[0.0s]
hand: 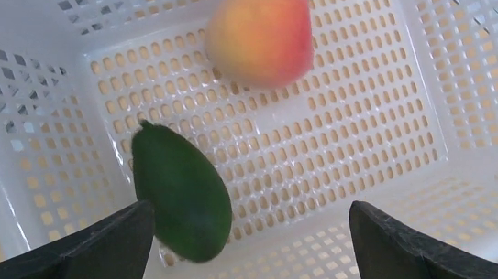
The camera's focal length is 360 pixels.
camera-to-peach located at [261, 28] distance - 8.9 inches.
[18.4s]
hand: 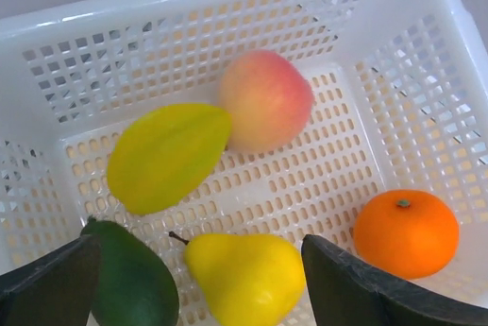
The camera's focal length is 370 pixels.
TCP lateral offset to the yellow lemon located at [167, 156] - 0.9 inches left.
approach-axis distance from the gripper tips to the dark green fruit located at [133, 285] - 0.8 inches.
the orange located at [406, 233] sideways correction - 5.8 inches right.
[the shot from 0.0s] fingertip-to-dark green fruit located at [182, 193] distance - 3.3 inches.
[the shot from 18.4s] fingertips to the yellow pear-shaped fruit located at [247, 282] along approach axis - 0.9 inches.
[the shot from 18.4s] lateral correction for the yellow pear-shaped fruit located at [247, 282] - Right.
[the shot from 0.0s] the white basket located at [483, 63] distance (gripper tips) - 9.1 inches.
